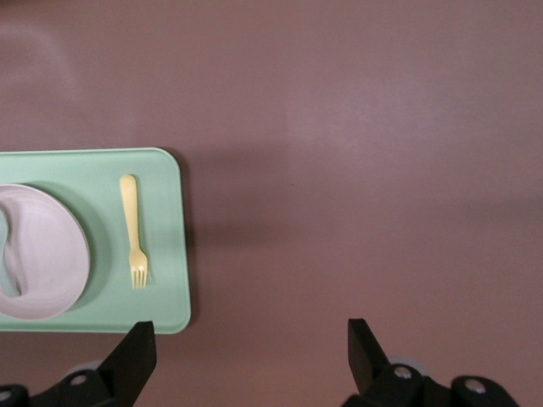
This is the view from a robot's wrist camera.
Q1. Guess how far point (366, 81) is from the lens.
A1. Roughly 40.2 cm from the viewpoint.

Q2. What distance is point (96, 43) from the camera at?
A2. It's roughly 41.6 cm from the lens.

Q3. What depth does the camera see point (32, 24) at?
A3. Maybe 41.8 cm.

